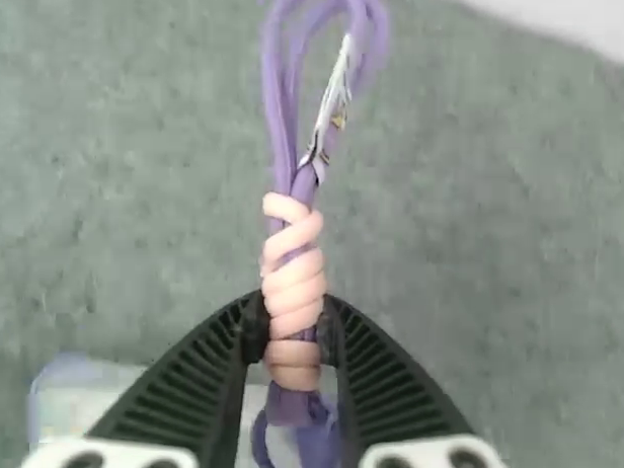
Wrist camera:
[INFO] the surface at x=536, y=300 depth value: 30 centimeters
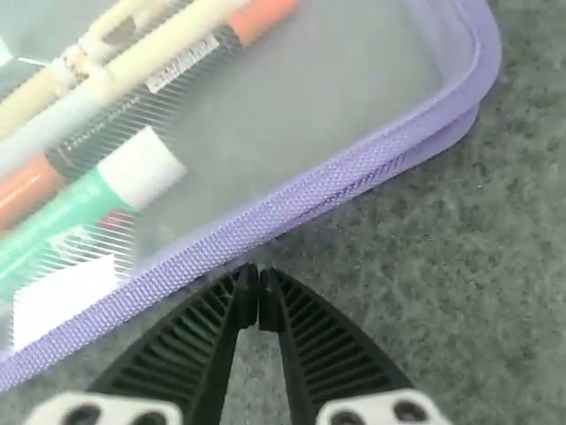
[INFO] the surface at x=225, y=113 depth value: 14 centimeters
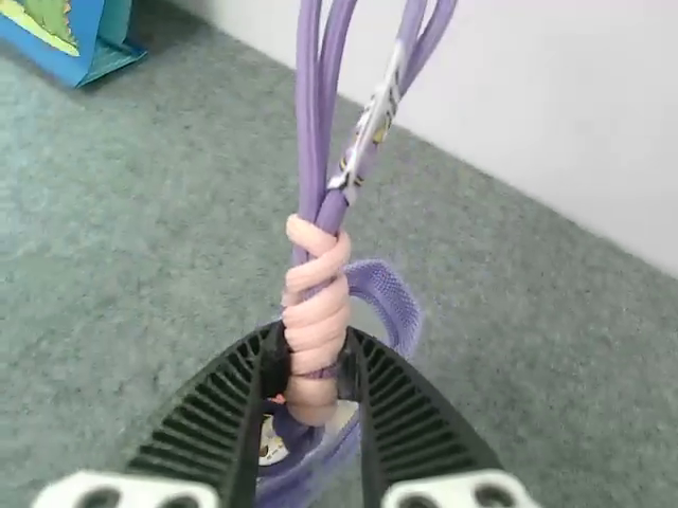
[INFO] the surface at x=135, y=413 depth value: 31 centimeters
